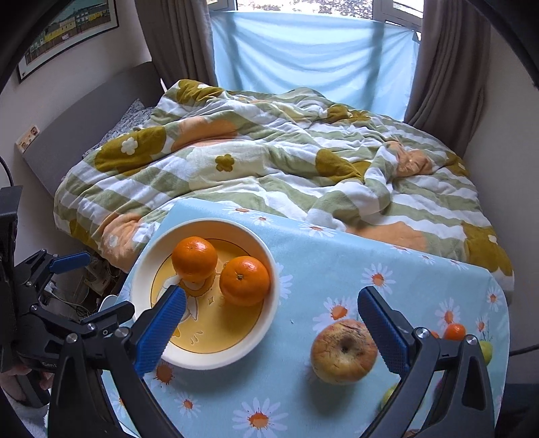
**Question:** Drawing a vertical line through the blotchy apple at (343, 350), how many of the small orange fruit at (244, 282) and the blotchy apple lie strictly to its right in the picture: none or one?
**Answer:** none

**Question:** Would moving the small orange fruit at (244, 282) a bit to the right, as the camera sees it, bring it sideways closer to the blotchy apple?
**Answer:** yes

